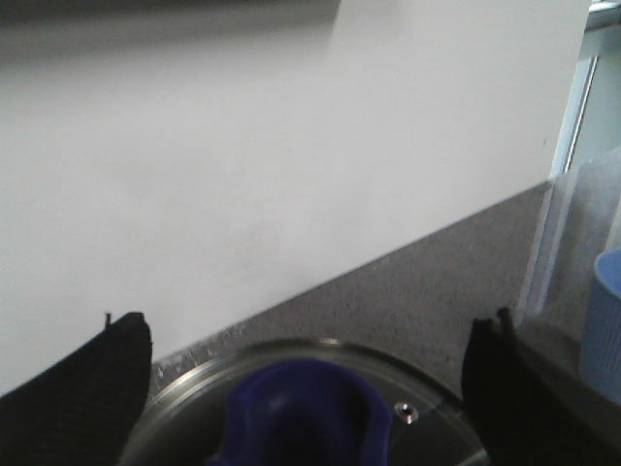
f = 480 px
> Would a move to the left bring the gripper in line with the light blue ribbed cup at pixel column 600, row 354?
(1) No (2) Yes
1
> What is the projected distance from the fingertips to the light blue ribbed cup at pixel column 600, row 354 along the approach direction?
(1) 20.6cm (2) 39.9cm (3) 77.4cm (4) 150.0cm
1
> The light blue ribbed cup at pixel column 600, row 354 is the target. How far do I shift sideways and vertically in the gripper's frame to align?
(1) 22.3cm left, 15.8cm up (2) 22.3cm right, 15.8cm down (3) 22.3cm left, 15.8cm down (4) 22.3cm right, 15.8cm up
2
